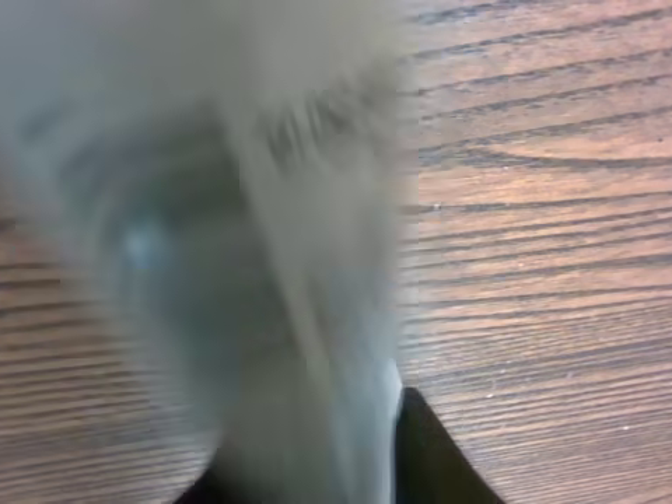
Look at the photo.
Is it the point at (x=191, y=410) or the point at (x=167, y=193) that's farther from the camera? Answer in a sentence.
Of the point at (x=191, y=410) and the point at (x=167, y=193), the one sitting further away is the point at (x=191, y=410).
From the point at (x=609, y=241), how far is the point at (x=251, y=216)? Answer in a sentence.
The point at (x=609, y=241) and the point at (x=251, y=216) are 0.100 meters apart.
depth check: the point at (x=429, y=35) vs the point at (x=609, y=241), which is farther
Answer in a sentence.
As for the point at (x=429, y=35) and the point at (x=609, y=241), the farther away is the point at (x=609, y=241).
